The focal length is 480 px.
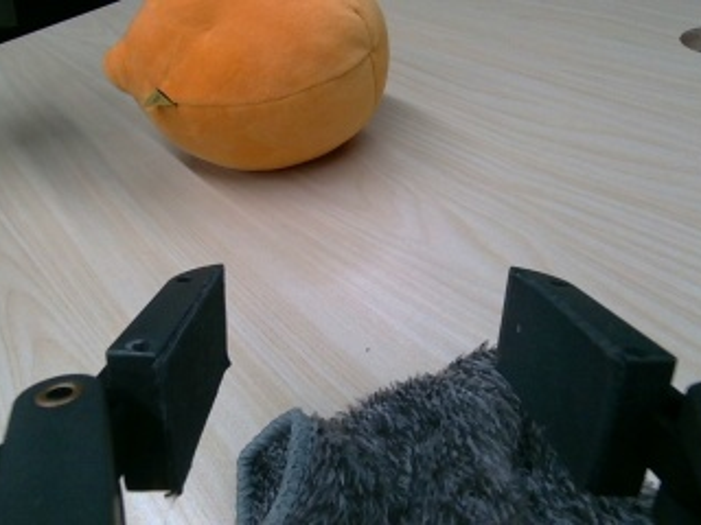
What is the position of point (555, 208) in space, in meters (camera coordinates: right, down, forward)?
(0.100, -0.026, 0.240)

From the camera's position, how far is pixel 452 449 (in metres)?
0.128

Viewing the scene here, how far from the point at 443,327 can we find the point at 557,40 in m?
0.283

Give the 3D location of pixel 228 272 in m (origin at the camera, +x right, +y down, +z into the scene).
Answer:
(-0.059, 0.005, 0.227)

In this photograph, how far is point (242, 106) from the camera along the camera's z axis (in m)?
0.234

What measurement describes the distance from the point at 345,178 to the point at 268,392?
0.445ft

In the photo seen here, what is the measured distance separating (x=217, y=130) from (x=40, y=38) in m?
0.405

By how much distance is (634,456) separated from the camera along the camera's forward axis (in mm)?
74

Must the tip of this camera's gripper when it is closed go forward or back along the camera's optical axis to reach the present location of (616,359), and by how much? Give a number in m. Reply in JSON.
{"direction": "back", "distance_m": 0.042}

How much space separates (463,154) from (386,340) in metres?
0.134

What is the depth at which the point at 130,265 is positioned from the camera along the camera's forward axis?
235mm

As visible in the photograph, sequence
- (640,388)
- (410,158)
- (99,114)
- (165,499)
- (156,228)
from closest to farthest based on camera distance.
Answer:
(640,388) → (165,499) → (156,228) → (410,158) → (99,114)

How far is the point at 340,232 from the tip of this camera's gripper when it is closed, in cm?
12.9

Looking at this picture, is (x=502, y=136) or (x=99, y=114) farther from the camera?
(x=99, y=114)

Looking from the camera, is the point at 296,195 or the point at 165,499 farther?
the point at 296,195

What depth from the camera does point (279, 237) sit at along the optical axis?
24.1 centimetres

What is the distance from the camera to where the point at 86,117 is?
35.2 centimetres

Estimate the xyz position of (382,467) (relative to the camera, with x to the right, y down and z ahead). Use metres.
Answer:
(0.009, 0.058, 0.135)

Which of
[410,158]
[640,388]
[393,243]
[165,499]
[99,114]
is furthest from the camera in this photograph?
[99,114]

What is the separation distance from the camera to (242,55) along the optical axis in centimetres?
22.6

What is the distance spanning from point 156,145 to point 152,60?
0.087 metres

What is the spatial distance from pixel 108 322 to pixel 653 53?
0.384m

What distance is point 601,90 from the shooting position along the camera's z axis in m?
0.312

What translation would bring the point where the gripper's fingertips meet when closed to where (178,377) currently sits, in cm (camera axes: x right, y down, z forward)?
(-2.7, 1.1, -4.2)

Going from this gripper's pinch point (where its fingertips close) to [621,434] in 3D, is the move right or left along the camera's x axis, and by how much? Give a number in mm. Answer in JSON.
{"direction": "right", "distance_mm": 39}

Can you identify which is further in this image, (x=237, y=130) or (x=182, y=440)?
(x=237, y=130)

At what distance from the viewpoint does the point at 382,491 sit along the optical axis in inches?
4.99
